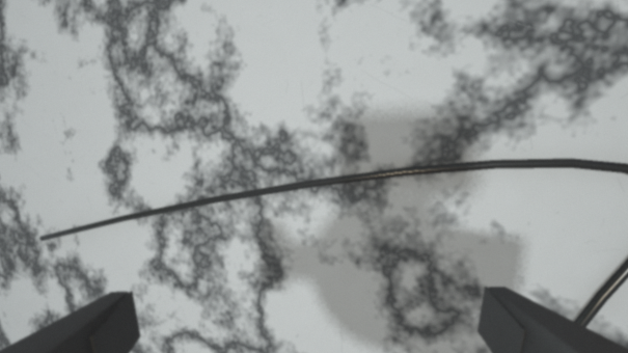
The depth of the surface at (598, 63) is 154 millimeters.
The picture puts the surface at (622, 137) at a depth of 154 millimeters.
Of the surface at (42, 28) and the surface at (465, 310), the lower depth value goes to the surface at (465, 310).
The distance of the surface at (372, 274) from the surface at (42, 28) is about 334 millimeters.
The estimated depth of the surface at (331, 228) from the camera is 204 millimeters.
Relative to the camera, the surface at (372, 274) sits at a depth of 199 millimeters.
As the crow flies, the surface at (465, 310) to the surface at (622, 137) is 121 millimeters.
